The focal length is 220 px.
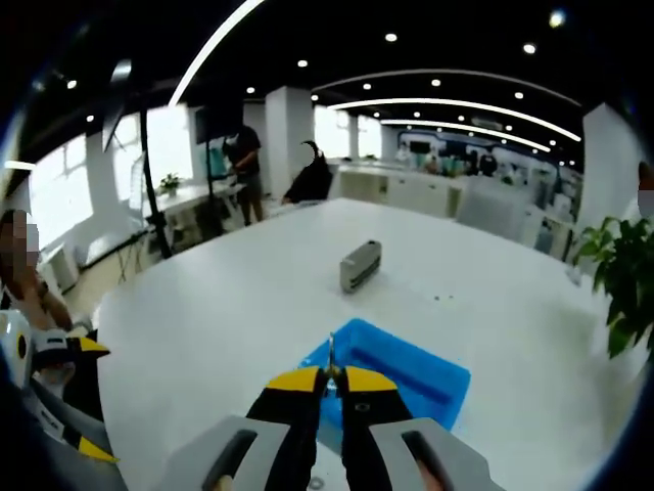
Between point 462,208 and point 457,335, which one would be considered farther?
point 462,208

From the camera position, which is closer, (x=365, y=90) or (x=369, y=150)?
(x=365, y=90)

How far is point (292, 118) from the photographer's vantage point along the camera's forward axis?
3133 mm

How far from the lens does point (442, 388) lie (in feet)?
0.681

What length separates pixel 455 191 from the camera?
86.67 inches

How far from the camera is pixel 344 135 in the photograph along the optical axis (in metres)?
5.032

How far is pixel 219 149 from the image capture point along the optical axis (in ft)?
4.444

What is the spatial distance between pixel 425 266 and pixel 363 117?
601.3 cm

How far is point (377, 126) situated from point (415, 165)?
1.874 m

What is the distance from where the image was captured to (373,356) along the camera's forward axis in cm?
27.0

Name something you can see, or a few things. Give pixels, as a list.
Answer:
- tweezers (331, 351)

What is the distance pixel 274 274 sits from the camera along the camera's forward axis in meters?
0.477

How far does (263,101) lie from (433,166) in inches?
156.32

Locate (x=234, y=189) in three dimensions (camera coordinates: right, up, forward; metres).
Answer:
(-0.946, 0.704, 1.924)

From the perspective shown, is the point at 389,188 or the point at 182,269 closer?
the point at 182,269

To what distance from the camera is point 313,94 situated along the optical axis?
3.440m

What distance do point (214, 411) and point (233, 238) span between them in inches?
22.95

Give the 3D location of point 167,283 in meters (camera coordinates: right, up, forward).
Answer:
(-0.418, -0.059, 0.440)
